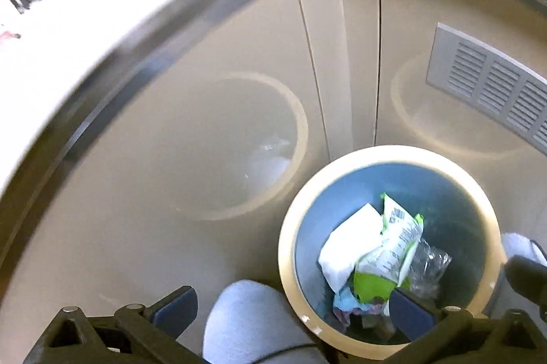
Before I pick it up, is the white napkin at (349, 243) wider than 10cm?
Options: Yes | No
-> No
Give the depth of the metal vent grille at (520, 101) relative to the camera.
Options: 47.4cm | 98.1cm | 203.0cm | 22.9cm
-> 22.9cm
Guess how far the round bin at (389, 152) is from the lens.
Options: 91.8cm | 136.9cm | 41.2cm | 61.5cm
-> 41.2cm
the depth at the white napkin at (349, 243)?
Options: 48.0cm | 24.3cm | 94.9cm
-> 48.0cm
